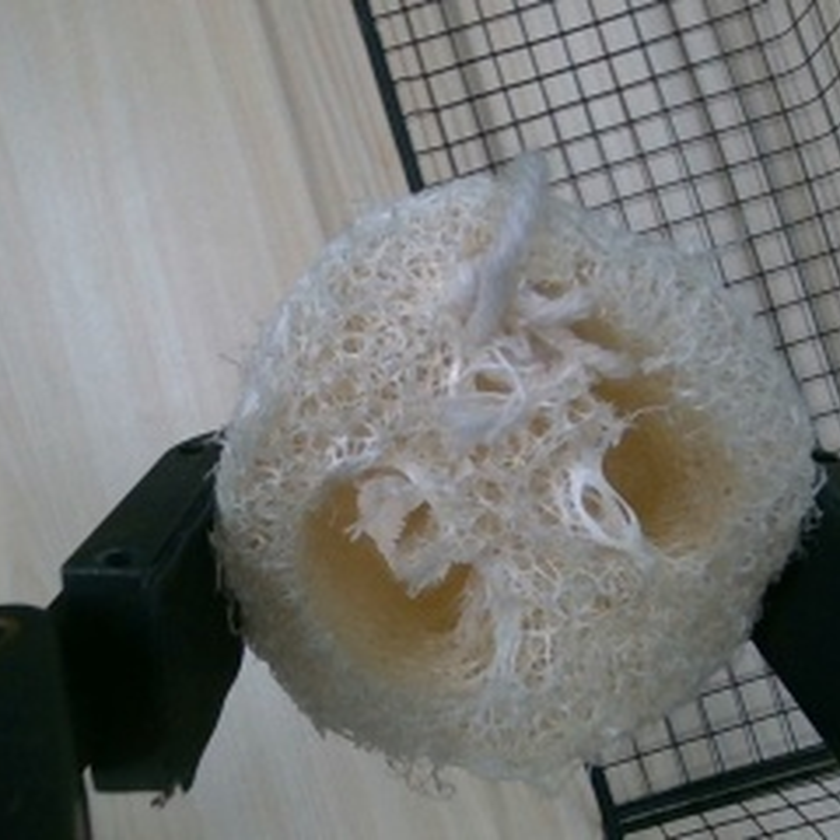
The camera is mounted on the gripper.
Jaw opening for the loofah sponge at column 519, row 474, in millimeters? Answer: around 54 mm
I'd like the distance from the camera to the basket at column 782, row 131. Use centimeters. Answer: around 26.4 cm
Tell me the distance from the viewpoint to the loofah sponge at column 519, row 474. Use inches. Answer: around 2.6 in
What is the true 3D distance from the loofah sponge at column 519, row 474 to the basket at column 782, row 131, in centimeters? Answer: around 25.3 cm
